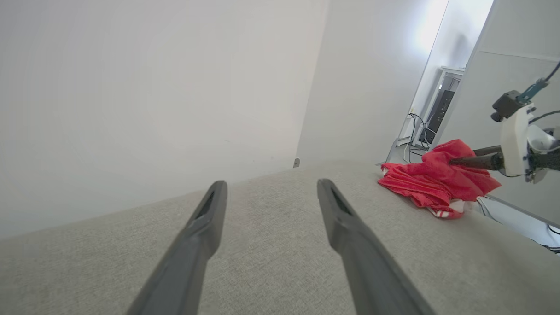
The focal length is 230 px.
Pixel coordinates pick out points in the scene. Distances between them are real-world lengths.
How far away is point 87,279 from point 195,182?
0.321m

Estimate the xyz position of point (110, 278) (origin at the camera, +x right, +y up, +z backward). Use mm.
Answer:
(-146, -105, -188)

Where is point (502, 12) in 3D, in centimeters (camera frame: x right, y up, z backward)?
(134.6, 87.4, -129.3)

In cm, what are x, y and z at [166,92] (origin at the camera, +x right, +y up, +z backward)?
(-19.9, 11.4, -38.7)

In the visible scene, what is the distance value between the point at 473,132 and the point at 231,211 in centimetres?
178.3

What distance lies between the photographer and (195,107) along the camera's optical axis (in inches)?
17.20

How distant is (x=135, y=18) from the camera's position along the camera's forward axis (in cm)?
30.9

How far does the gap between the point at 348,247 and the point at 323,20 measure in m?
0.652

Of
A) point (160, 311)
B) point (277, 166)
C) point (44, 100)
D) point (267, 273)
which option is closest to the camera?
point (160, 311)

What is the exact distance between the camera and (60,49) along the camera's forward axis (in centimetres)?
27.0

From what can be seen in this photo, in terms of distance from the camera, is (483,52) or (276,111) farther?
(483,52)

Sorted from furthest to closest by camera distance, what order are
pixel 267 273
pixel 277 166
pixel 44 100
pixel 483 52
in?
pixel 483 52, pixel 277 166, pixel 44 100, pixel 267 273

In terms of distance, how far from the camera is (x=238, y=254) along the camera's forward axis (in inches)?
9.19

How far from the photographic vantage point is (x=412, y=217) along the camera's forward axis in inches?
14.13

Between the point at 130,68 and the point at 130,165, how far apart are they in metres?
0.165

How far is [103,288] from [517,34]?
205.9 centimetres

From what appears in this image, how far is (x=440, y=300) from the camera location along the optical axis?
226 millimetres

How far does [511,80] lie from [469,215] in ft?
5.038

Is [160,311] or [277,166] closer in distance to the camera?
[160,311]

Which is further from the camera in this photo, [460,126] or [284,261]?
[460,126]

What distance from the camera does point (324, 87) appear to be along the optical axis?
0.808m

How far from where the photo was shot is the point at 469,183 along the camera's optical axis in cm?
37.9

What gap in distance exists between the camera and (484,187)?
0.374 metres
